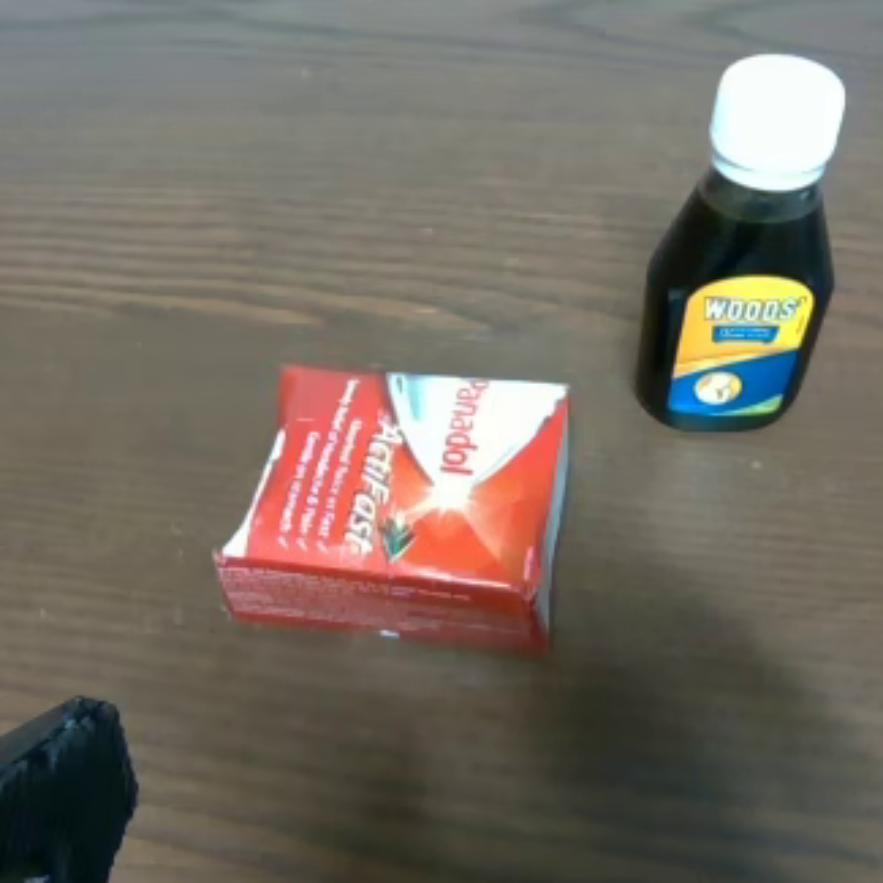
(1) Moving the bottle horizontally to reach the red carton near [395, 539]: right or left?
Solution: left
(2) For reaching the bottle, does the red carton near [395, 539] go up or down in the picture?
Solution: up
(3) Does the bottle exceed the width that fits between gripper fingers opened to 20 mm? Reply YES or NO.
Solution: YES
